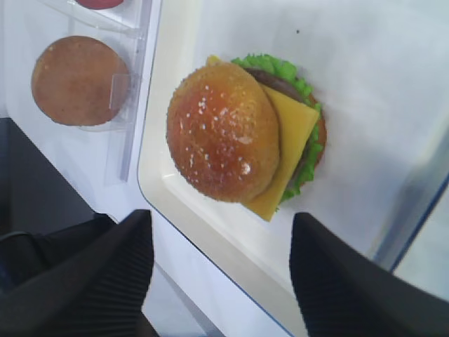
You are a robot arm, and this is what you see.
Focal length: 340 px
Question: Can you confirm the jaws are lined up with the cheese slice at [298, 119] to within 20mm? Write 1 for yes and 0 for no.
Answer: 0

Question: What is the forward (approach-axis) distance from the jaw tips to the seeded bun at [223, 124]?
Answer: 87mm.

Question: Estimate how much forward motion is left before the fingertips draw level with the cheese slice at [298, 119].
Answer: 86mm.

